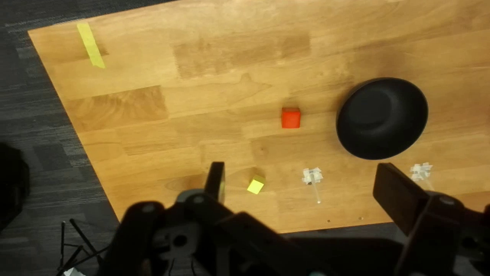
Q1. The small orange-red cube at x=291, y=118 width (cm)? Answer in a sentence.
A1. Width-wise, the small orange-red cube at x=291, y=118 comes in at 4.0 cm.

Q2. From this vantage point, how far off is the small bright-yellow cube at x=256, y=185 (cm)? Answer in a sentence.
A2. The range from the camera to the small bright-yellow cube at x=256, y=185 is 66.7 cm.

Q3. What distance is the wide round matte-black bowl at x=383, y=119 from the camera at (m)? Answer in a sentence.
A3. From the viewpoint of this photo, the wide round matte-black bowl at x=383, y=119 is 0.604 m away.

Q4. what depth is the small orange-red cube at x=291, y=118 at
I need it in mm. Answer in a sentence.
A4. The small orange-red cube at x=291, y=118 sits 583 mm from the camera.

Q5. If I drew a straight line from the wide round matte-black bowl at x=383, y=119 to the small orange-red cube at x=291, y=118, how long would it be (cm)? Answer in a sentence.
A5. The wide round matte-black bowl at x=383, y=119 and the small orange-red cube at x=291, y=118 sit about 20.2 cm from each other.

